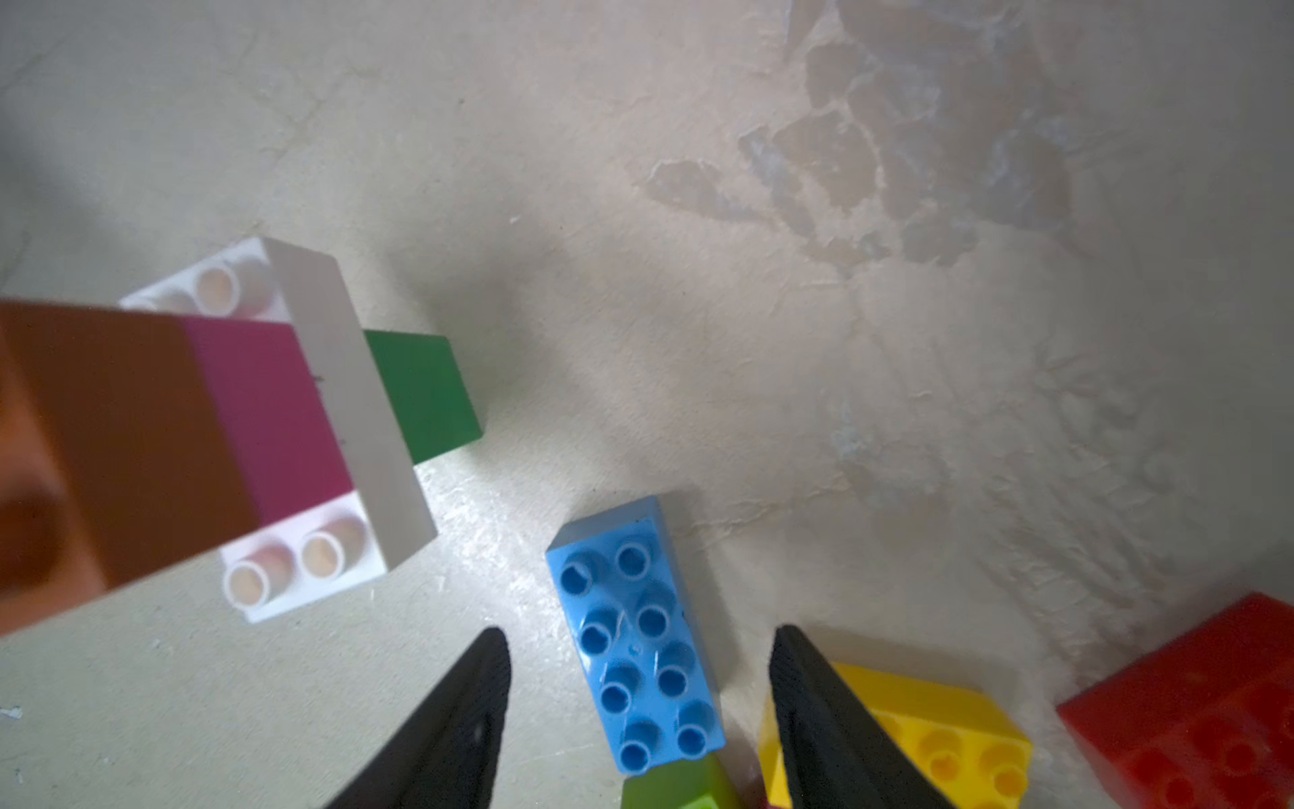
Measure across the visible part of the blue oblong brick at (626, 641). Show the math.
Actual span ≈ 3.1 cm
Edge pixels: (580, 655), (689, 624)
Span in pixels = √((689 - 580)² + (655 - 624)²) = 113 px
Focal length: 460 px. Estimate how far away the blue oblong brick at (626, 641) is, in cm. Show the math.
Depth = focal length × actual span / span in pixels = 460 × 3.1 / 113 = 12.6 cm
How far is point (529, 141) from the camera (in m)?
0.14
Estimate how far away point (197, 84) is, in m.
0.14
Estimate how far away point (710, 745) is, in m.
0.12
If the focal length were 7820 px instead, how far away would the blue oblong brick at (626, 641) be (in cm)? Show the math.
Depth = focal length × actual span / span in pixels = 7820 × 3.1 / 113 = 214.5 cm
